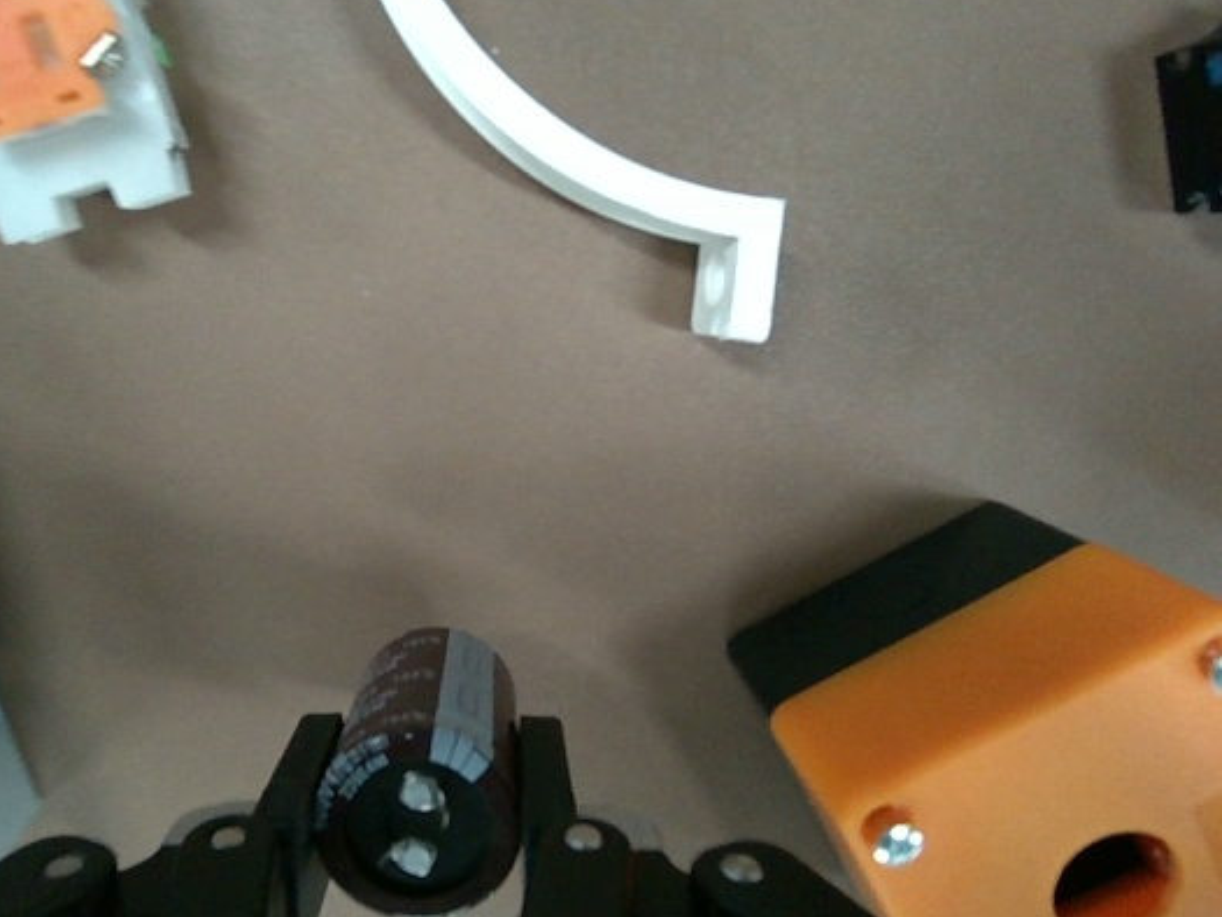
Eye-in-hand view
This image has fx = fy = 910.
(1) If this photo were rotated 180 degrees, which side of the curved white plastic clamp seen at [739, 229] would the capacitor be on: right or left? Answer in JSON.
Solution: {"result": "right"}
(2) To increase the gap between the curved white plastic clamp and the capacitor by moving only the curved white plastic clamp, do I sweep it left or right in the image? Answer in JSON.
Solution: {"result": "right"}
